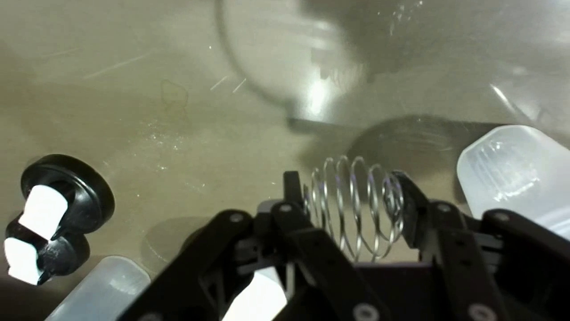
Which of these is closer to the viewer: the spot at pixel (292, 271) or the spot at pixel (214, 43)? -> spot at pixel (292, 271)
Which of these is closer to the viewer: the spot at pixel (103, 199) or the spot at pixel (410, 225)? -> spot at pixel (410, 225)
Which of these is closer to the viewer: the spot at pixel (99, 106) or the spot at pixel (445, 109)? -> spot at pixel (445, 109)
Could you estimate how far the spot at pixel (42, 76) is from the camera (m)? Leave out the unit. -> 0.302
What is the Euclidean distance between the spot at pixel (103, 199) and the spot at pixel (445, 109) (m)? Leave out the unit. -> 0.346
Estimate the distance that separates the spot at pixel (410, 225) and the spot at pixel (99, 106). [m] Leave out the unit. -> 0.296
